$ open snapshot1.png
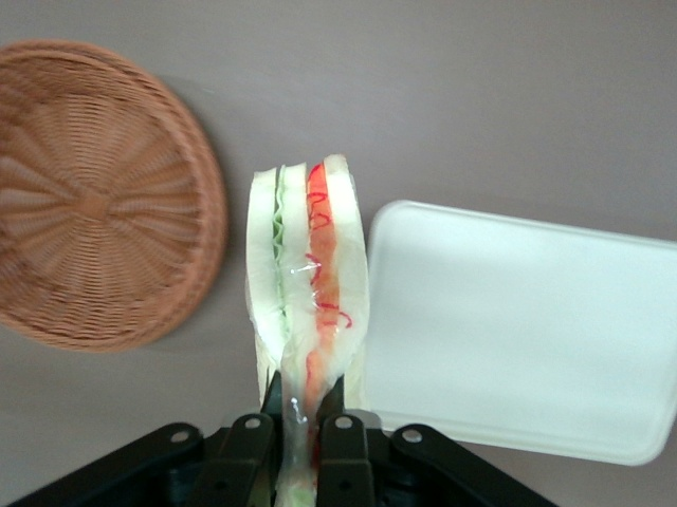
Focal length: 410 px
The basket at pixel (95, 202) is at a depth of 42.3 cm.
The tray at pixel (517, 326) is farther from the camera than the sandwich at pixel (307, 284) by 29.9 cm.
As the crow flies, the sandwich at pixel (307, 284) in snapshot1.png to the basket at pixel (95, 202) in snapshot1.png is 36.6 cm.
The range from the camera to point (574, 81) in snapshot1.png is 40.3 cm.
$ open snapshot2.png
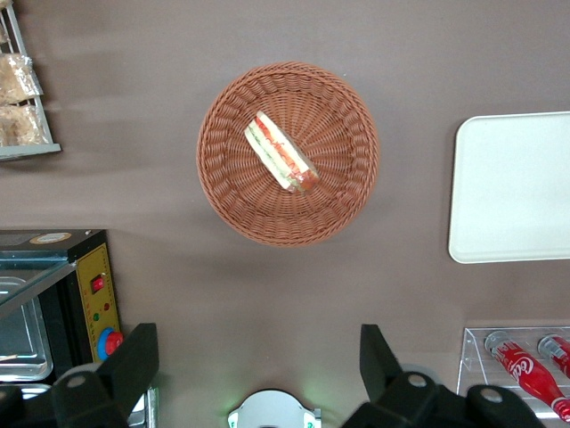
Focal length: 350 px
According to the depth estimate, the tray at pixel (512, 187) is 61.4 cm from the camera.
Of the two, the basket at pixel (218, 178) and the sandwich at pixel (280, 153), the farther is the basket.
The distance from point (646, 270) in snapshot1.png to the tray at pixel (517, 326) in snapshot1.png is 14.9 cm.
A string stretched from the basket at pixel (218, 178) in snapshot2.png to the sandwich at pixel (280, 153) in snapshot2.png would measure 14.0 cm.
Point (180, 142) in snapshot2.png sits 60.6 cm from the camera.
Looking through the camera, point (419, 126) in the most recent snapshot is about 59.2 cm away.
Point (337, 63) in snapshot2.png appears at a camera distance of 56.9 cm.
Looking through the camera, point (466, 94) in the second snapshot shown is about 57.8 cm away.
